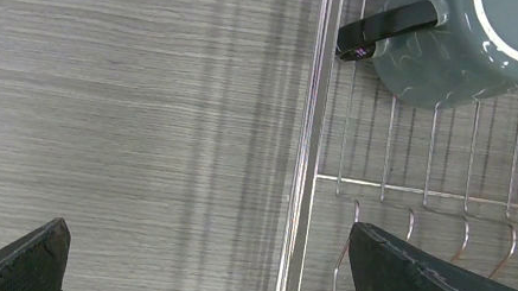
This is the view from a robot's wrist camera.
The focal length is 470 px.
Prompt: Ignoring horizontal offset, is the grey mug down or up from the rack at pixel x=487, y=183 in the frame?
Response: up

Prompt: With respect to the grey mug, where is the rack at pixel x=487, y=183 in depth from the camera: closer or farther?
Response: farther

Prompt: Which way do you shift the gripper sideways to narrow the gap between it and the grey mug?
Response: right

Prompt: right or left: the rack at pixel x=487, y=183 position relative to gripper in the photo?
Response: right

